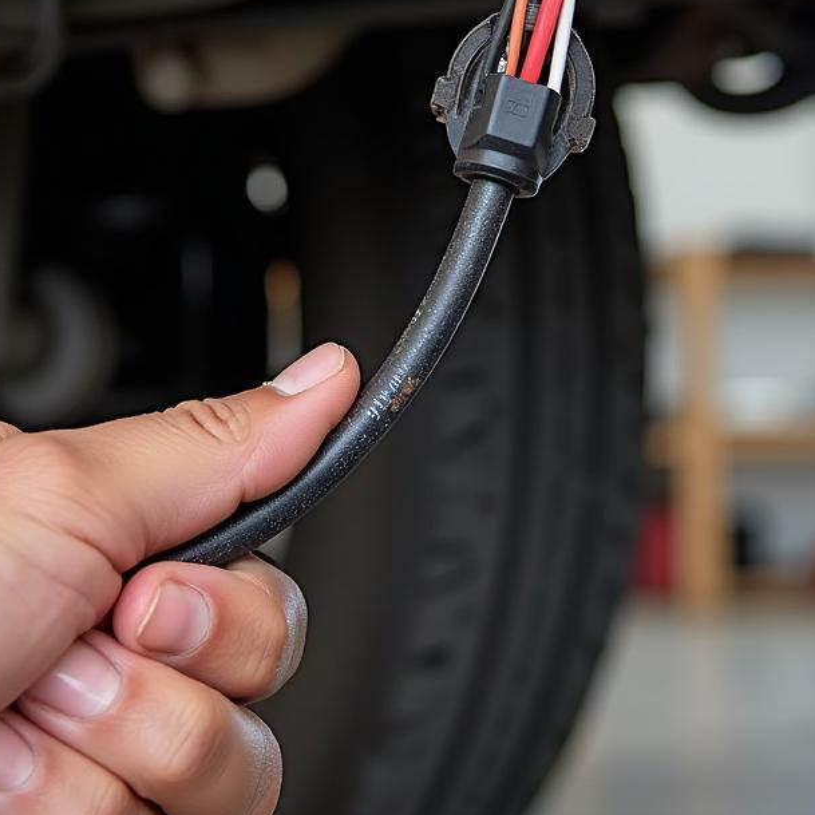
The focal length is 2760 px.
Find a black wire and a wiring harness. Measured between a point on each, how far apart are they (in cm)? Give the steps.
Black wire: at (375, 391), depth ≈ 49.2 cm
Wiring harness: at (498, 161), depth ≈ 49.2 cm
Difference across the image ≈ 4.7 cm
Depth difference = 49.2 - 49.2 = 0.0 cm
Straight-line distance = √(difference across the image² + depth difference²) = √(4.7² + 0.0²) = 4.7 cm
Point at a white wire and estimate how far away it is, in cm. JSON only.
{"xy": [566, 14], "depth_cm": 49.5}
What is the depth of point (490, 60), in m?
0.500
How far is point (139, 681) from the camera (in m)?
0.481
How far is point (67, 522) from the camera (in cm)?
47.3
